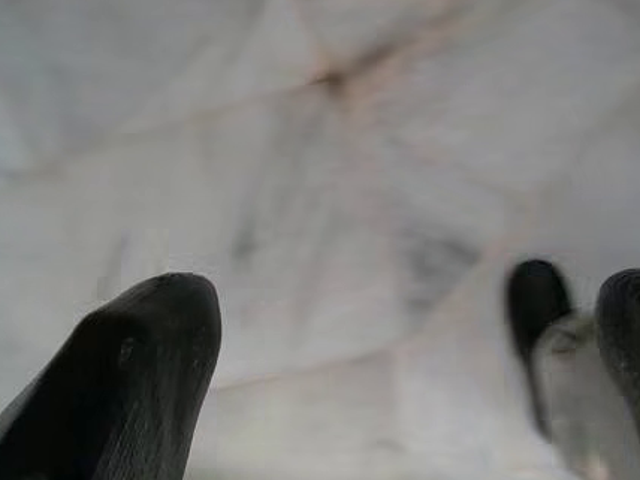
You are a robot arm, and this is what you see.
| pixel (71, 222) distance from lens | 81.4 centimeters |
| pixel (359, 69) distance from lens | 70.6 centimeters |
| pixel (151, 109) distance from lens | 79.8 centimeters |
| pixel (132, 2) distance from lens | 82.4 centimeters |
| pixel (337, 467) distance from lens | 67.2 centimeters |
